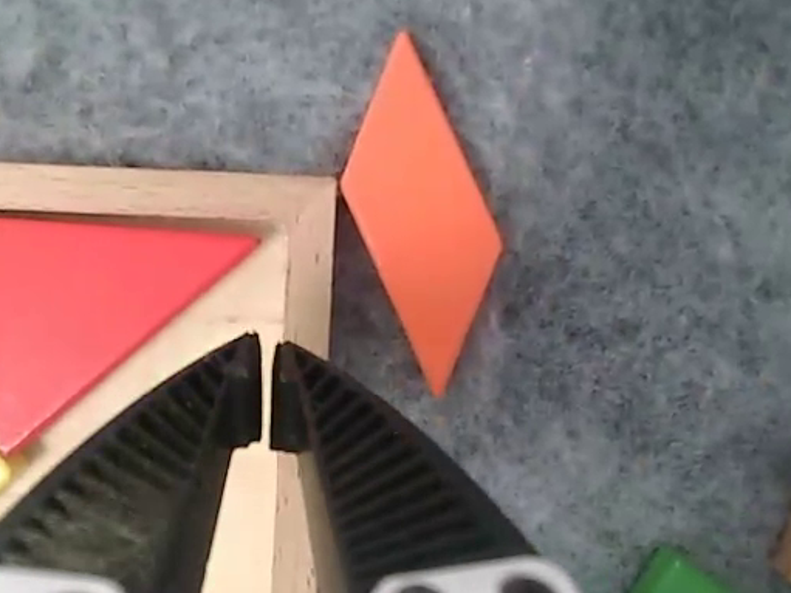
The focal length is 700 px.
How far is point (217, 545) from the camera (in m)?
0.15
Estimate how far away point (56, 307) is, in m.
0.14
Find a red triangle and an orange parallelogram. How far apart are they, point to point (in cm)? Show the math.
Red triangle: pixel (25, 301), depth ~ 14.3 cm
Orange parallelogram: pixel (421, 217), depth ~ 14.9 cm
Gap in the image plane ~ 8.3 cm
Depth gap = 14.9 - 14.3 = 0.6 cm
Total distance = sqrt(gap in the image plane**2 + depth gap**2) = sqrt(8.3**2 + 0.6**2) = 8.3 cm
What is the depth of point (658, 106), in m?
0.15
